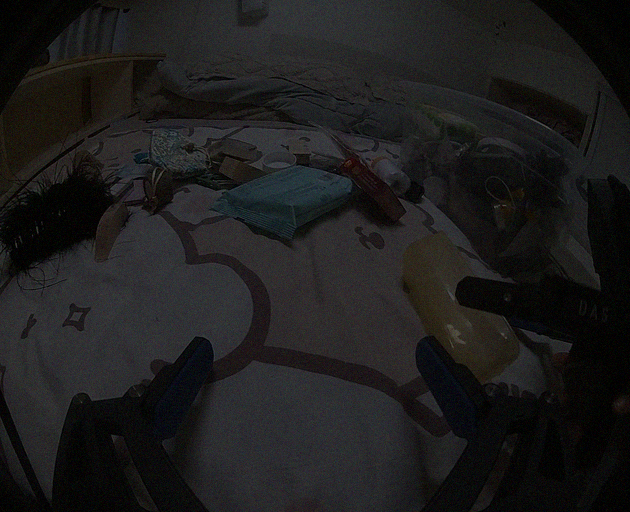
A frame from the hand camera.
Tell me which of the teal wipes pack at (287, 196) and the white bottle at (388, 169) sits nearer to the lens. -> the teal wipes pack
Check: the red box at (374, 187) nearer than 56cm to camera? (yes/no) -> yes
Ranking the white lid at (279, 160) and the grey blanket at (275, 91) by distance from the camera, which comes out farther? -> the grey blanket
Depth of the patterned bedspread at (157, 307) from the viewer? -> roughly 13.6cm
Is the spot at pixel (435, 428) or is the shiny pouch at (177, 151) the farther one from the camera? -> the shiny pouch at (177, 151)
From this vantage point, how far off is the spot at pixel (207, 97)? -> roughly 59.6cm
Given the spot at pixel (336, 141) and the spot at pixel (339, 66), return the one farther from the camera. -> the spot at pixel (339, 66)
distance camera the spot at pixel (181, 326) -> roughly 13.1cm
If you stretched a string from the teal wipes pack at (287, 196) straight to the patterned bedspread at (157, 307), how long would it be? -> roughly 14.9cm
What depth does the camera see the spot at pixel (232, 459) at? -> roughly 8.1cm
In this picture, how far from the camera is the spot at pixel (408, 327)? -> roughly 15.6cm
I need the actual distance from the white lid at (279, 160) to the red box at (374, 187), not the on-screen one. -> roughly 16.4cm
